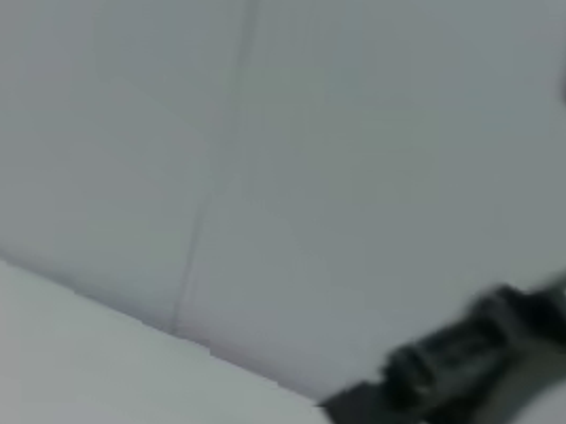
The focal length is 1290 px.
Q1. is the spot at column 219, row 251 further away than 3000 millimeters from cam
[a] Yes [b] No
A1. b

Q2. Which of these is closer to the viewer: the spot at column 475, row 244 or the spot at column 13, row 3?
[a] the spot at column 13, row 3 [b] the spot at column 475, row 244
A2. b

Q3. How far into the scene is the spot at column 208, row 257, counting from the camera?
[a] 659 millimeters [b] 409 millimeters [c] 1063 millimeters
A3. c

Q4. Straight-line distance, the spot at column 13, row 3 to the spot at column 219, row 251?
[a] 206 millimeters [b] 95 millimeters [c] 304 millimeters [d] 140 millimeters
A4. c

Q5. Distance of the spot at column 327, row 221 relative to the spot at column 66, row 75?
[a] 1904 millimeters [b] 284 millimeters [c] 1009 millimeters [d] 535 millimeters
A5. b

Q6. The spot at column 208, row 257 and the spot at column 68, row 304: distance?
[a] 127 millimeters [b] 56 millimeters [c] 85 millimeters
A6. a

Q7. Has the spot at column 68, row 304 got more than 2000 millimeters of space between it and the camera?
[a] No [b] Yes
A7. a

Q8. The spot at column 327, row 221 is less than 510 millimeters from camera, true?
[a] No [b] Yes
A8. a

